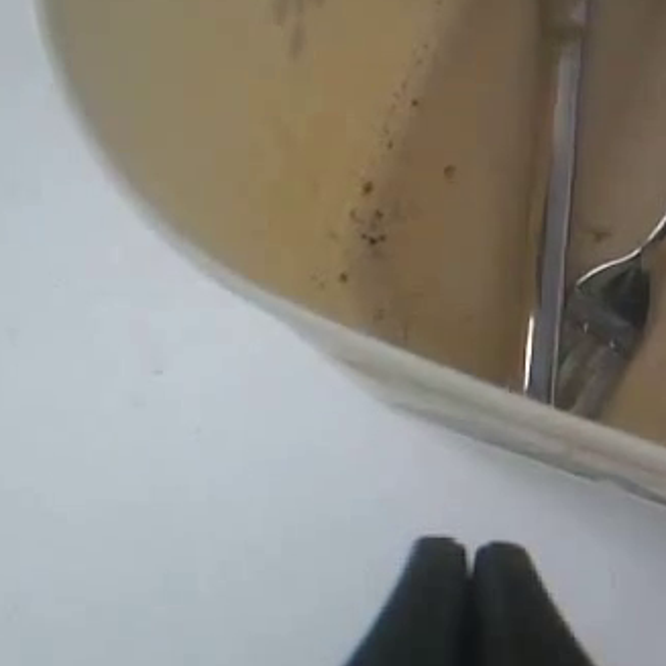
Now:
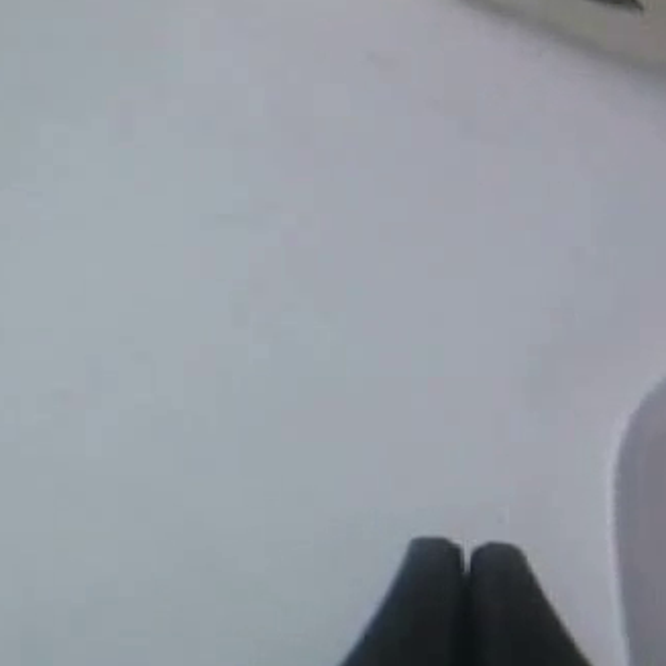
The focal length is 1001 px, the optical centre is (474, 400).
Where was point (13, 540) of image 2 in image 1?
out of view
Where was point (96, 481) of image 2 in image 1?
out of view
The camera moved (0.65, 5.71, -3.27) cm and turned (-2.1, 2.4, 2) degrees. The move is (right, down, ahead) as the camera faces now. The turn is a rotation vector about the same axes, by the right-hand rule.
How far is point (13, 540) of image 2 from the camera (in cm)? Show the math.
Same point in image 1: out of view, so can't triangulate
Depth ≈ 27.8 cm
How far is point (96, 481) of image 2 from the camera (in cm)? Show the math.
Same point in image 1: out of view, so can't triangulate
Depth ≈ 28.1 cm
